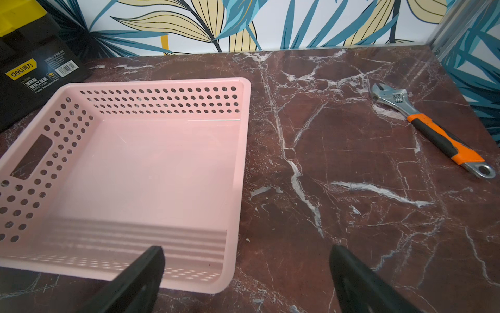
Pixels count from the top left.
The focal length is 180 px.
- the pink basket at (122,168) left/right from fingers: 22 cm to the left.
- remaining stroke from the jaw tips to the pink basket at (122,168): 20 cm.
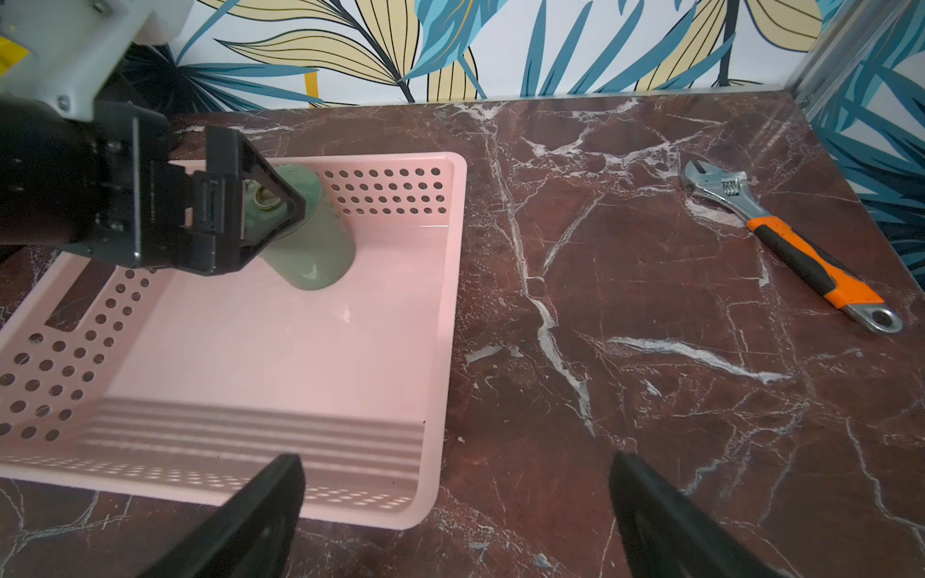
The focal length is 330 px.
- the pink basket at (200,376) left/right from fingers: 23 cm to the left.
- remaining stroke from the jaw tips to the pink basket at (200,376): 17 cm.
